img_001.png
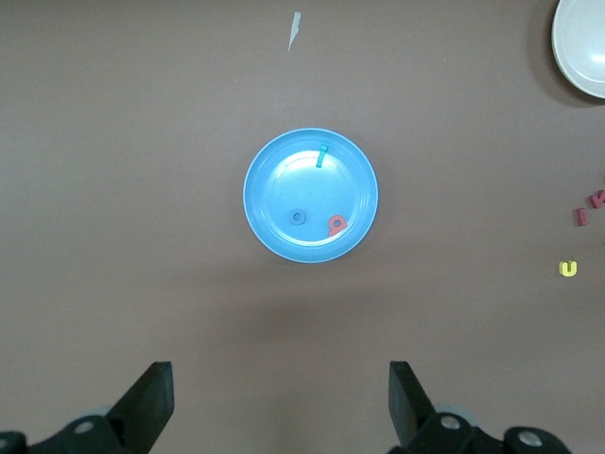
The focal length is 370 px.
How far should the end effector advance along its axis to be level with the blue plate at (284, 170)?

15.7 in

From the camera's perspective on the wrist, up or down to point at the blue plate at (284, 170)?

Up

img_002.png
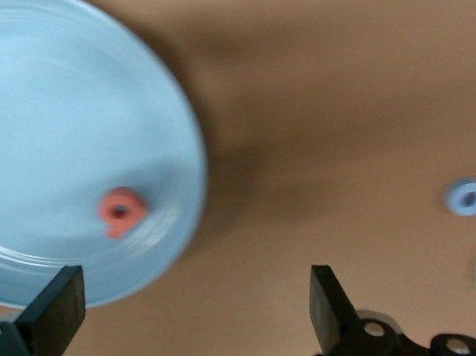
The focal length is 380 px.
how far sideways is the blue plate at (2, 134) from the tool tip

Left by 4.6 in

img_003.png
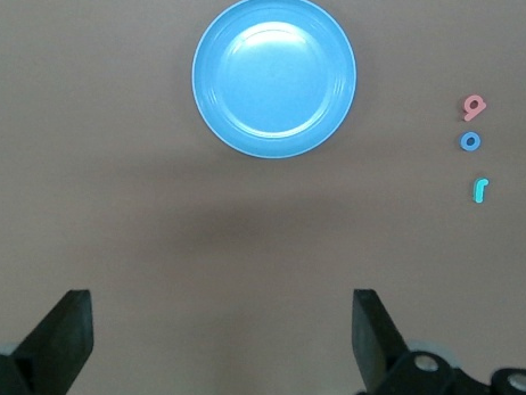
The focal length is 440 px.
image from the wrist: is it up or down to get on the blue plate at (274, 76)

Up

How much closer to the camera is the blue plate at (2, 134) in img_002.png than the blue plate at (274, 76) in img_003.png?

13.1 in

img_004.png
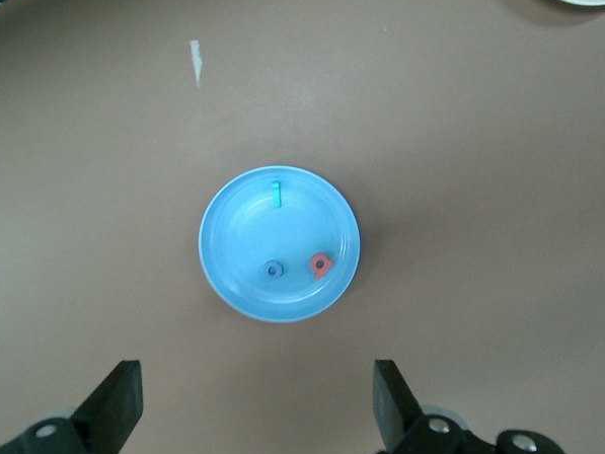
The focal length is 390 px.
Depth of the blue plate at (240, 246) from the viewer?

19.8 in

